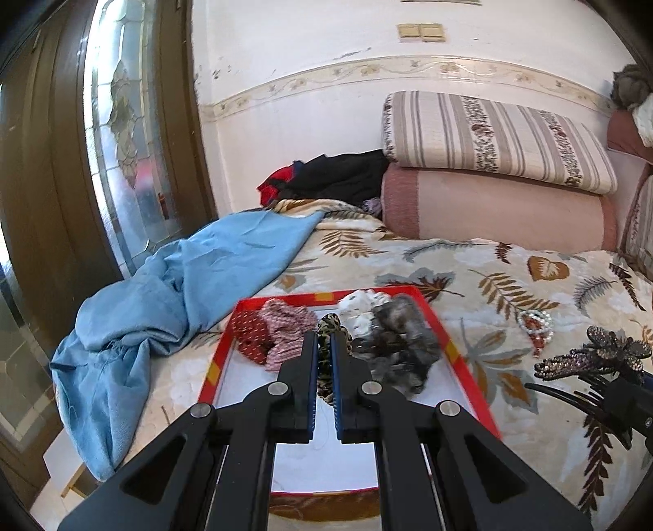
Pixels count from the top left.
pixel <290, 102> vs pixel <456, 368> farther: pixel <290, 102>
pixel <483, 163> z-depth: 48 centimetres
viewer distance to pixel <329, 257>: 53 centimetres
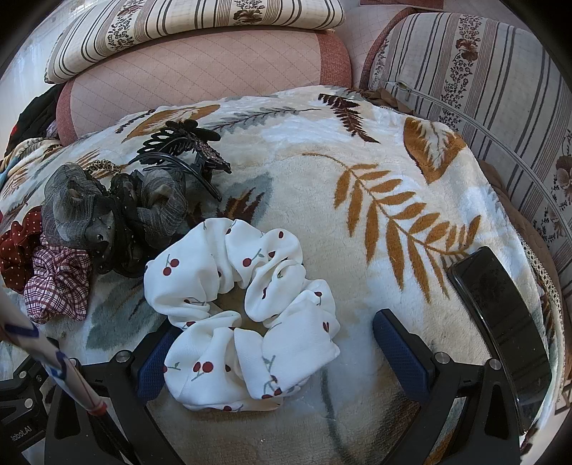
pixel <293, 269> vs pixel <289, 204> farther: pixel <289, 204>
pixel <216, 244> z-depth: 9 centimetres
viewer distance to pixel <406, 333>: 8 centimetres
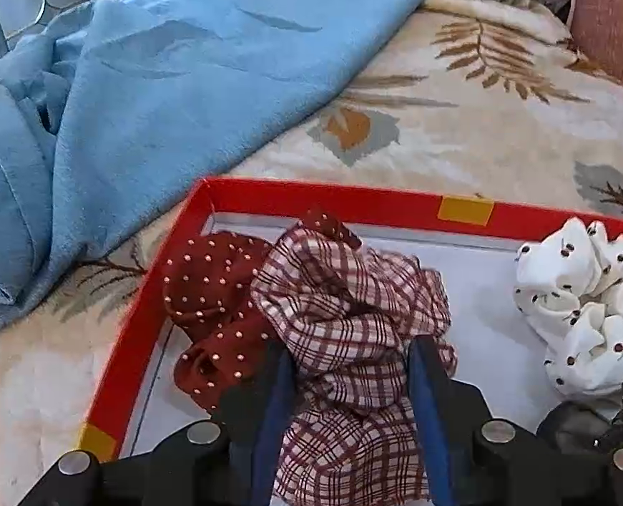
pixel <140, 71> vs pixel <512, 244> farther: pixel <140, 71>
pixel <527, 251> z-depth: 16 centimetres
viewer distance to pixel <114, 138>: 25 centimetres
